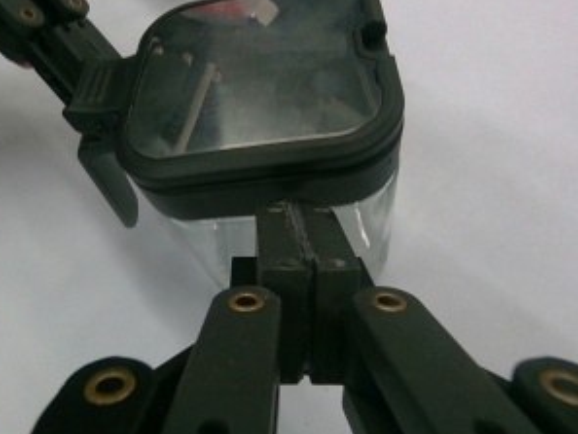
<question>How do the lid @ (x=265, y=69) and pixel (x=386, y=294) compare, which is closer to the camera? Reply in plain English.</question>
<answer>Comparing how far the lid @ (x=265, y=69) and pixel (x=386, y=294) are from the camera, the nearer is pixel (x=386, y=294).</answer>
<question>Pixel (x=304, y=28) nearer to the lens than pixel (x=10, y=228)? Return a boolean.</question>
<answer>True</answer>
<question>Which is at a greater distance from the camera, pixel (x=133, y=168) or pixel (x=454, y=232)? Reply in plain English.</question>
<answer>Checking pixel (x=133, y=168) against pixel (x=454, y=232), the farther from the camera turns out to be pixel (x=454, y=232).</answer>
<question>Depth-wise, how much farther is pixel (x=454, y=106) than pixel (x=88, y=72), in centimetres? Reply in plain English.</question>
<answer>Subtracting the depth of pixel (x=88, y=72) from that of pixel (x=454, y=106) gives 6.9 cm.</answer>
